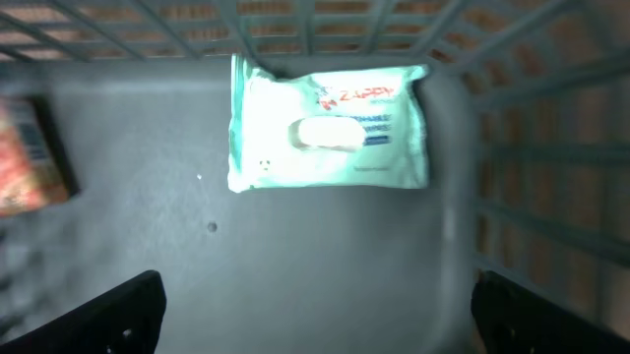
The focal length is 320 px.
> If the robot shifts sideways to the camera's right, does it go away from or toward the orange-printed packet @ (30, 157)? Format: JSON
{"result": "away from"}
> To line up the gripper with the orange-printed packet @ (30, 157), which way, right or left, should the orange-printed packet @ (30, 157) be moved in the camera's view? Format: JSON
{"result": "right"}
